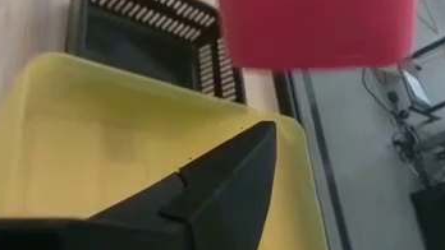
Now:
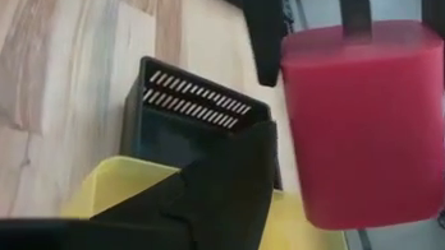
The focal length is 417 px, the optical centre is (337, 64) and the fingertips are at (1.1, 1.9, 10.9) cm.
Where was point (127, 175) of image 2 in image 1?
[66, 74]
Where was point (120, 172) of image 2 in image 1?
[58, 71]
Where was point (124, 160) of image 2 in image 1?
[63, 57]
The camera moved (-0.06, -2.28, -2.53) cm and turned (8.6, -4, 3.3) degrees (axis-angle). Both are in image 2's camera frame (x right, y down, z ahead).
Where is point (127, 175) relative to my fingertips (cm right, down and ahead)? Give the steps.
Same point in image 1: (66, 74)
Lens distortion: small
Corrected for the turn = (66, 74) rotated by (-8.6, 4, -3.3) degrees = (104, 150)
Shift in y = 150 − 175 = -25 px
Pixels from centre = 150 − 64 = 86 px
Depth = (focal length × move down − pixels from centre × move ahead) / shift = (417 × (-2.28) − 86 × (-2.53)) / (-25) = (-950.76 − (-217.58)) / (-25) = -733.18 / (-25) = 29.3 cm
Right of the camera ≈ -14.9 cm
Down from the camera ≈ 7.9 cm
From the fingertips = (right, down, depth) − fingertips = (-14.9, 7.9, 29.3) − (1.1, 1.9, 10.9) = (-16.0, 6.0, 18.4) cm
Would closing now pinch that exact spot? no
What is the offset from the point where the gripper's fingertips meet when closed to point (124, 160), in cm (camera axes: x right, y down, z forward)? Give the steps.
Same point in image 1: (63, 57)
Lens distortion: small
Corrected for the turn = (63, 57) rotated by (-8.6, 4, -3.3) degrees = (102, 133)
Shift in y = 133 − 160 = -27 px
Pixels from centre = 133 − 64 = 69 px
Depth = (focal length × move down − pixels from centre × move ahead) / shift = (417 × (-2.28) − 69 × (-2.53)) / (-27) = (-950.76 − (-174.57)) / (-27) = -776.19 / (-27) = 28.7 cm
Right of the camera ≈ -14.8 cm
Down from the camera ≈ 6.7 cm
From the fingertips = (right, down, depth) − fingertips = (-14.8, 6.7, 28.7) − (1.1, 1.9, 10.9) = (-15.9, 4.8, 17.8) cm
Would closing now pinch that exact spot? no
